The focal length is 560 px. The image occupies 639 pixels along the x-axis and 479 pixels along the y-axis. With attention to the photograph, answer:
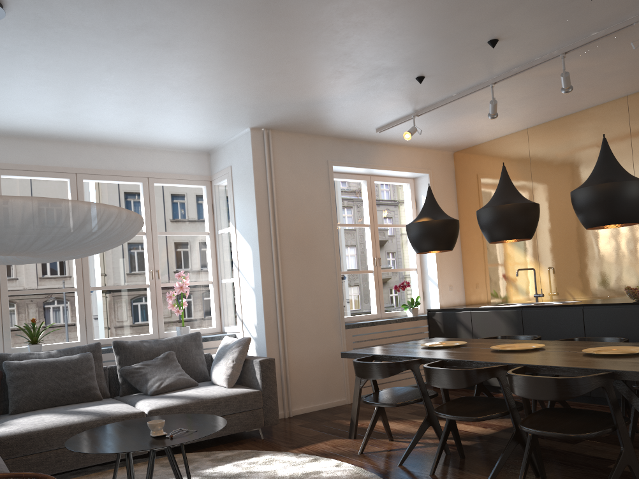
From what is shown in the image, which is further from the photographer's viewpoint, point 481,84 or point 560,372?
point 481,84

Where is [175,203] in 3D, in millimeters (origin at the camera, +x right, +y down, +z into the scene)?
(-13996, -3488, 55081)

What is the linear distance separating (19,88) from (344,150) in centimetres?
312

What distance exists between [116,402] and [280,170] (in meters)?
2.63

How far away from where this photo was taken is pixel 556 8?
3574mm

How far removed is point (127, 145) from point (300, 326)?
98.4 inches

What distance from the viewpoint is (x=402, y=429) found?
14.8ft

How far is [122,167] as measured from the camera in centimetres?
570

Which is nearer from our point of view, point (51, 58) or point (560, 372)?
point (560, 372)

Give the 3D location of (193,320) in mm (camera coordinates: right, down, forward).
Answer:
(-12024, 7734, 53432)

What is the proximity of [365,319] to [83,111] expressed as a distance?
11.5 ft

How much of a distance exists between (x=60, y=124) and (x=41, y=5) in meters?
2.05

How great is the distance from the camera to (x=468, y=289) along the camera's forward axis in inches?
272

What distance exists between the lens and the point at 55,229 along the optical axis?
99.4 inches

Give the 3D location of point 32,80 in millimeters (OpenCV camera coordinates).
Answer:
(-2005, -1103, 4033)

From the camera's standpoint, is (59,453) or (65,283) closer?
(59,453)

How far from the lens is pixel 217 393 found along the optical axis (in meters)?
4.42

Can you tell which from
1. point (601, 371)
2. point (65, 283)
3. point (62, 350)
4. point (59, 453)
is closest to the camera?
point (601, 371)

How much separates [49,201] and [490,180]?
5.30 metres

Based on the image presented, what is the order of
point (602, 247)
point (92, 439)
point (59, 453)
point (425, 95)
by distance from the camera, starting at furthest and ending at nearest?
point (602, 247) → point (425, 95) → point (59, 453) → point (92, 439)

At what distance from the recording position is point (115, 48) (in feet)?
12.0

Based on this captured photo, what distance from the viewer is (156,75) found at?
4111mm

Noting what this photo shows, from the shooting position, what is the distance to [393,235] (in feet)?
204
